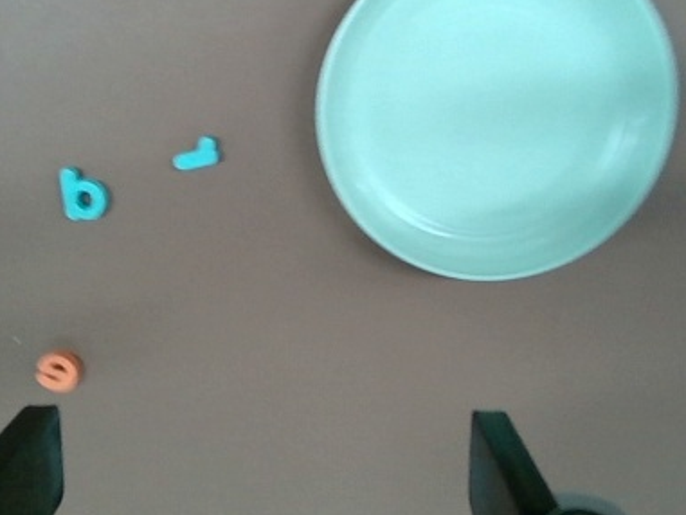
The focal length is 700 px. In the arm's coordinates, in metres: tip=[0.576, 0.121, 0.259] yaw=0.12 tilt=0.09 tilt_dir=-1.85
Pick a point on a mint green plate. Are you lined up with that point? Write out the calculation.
Mint green plate: pixel (499, 83)
Going straight down, the gripper lands at: (310, 184)
Offset right in the image ≈ 0.110 m
Offset up in the image ≈ 0.060 m
Image right, in the arm's axes = (cos(yaw), sin(yaw)) = (cos(0.12), sin(0.12)) = (0.993, 0.120)
Image up, in the arm's axes = (-sin(yaw), cos(yaw)) = (-0.120, 0.993)
Move = offset right × image right + offset up × image up = 0.110 × (0.993, 0.120) + 0.060 × (-0.120, 0.993) = (0.102, 0.073) m
Target = tip + move = (0.576, 0.121) + (0.102, 0.073) = (0.678, 0.194) m
Length of the move = √(0.102² + 0.073²) = 0.125 m
Lined up (within 0.02 m)? 0.125 ≥ 0.02, so no
